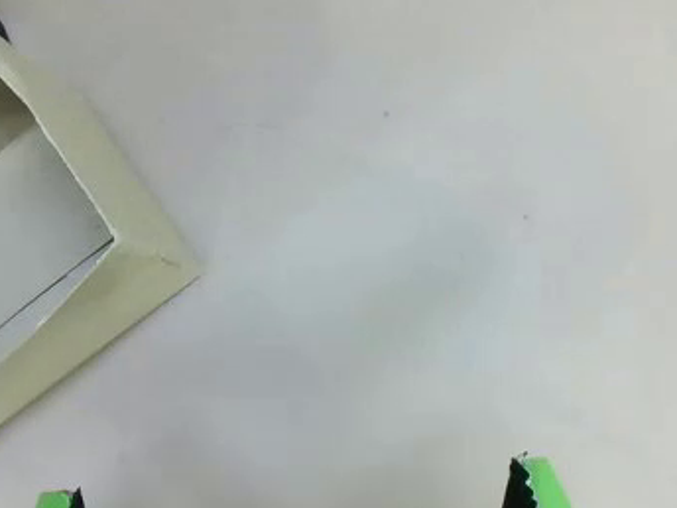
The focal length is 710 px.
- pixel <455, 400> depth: 9.3 in
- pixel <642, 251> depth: 9.5 in
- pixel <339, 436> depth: 9.2 in
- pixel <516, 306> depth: 9.4 in
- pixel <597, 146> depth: 9.8 in
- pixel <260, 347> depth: 9.4 in
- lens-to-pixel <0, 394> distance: 7.9 in
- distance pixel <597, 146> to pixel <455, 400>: 4.1 in
